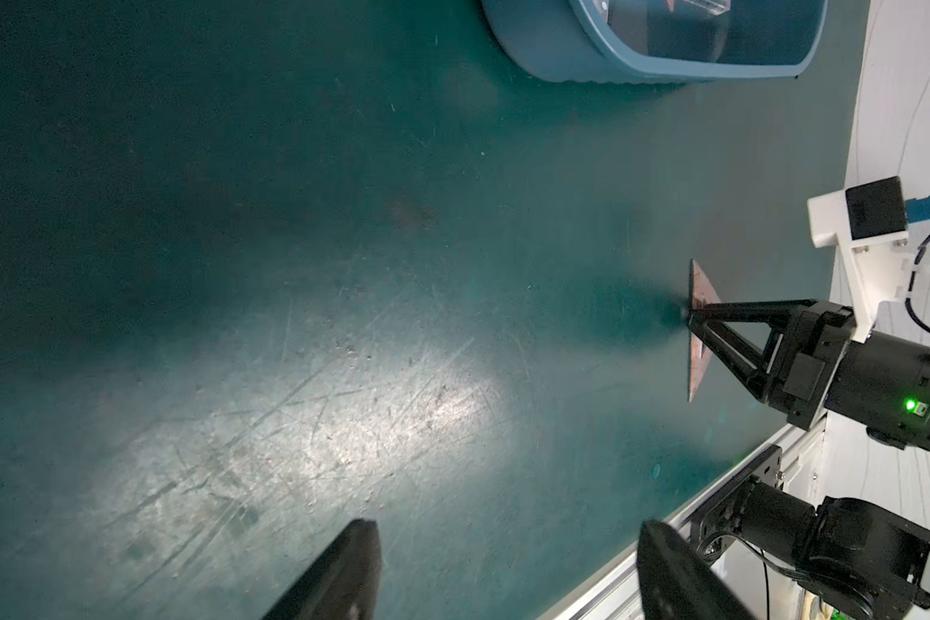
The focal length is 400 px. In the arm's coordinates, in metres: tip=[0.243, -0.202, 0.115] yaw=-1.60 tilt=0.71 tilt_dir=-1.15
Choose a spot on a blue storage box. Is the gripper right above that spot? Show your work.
Blue storage box: at (641, 27)
Where the gripper would land: (364, 406)
Offset right in the picture ≈ 0.181 m
Offset up in the picture ≈ 0.187 m
Picture right, in the arm's axes = (cos(yaw), sin(yaw)) = (cos(-1.60), sin(-1.60)) = (-0.029, -1.000)
Picture up, in the arm's axes = (-sin(yaw), cos(yaw)) = (1.000, -0.029)
Move = offset right · picture right + offset up · picture up = 0.181 · (-0.029, -1.000) + 0.187 · (1.000, -0.029) = (0.182, -0.186) m
New position = tip + move = (0.243, -0.202) + (0.182, -0.186) = (0.425, -0.388) m
Distance to move = √(0.182² + (-0.186)²) = 0.260 m
Lined up (within 0.02 m)? 0.260 ≥ 0.02, so no
